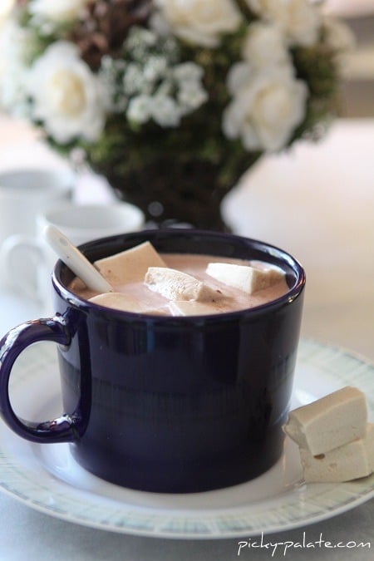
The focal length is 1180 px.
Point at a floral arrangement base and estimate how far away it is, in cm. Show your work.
Position in the image: (175, 194)
Endpoints: (100, 172), (220, 202)
Apparent size = √((220 - 100)² + (202 - 172)²) = 124 px
Physical size ≈ 7.1 cm
Distance = focal length · physical size / apparent size = 1180 · 7.1 / 124 = 67.6 cm
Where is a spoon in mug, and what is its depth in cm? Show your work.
Position in the image: (76, 260)
Endpoints: (45, 228), (106, 292)
Apparent size = √((106 - 45)² + (292 - 228)²) = 88 px
Physical size ≈ 3.5 cm
Distance = focal length · physical size / apparent size = 1180 · 3.5 / 88 = 46.9 cm
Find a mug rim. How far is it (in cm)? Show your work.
Position in the image: (184, 320)
Endpoints: (51, 280), (303, 275)
Apparent size = √((303 - 51)² + (280 - 275)²) = 252 px
Physical size ≈ 9.5 cm
Distance = focal length · physical size / apparent size = 1180 · 9.5 / 252 = 44.5 cm
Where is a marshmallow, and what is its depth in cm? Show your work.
Position in the image: (329, 421)
Endpoints: (290, 437), (366, 405)
Apparent size = √((366 - 290)² + (437 - 405)²) = 82 px
Physical size ≈ 3.1 cm
Distance = focal length · physical size / apparent size = 1180 · 3.1 / 82 = 44.6 cm
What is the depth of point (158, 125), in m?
0.646
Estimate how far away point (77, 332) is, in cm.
43.7
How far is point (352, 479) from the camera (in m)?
0.437
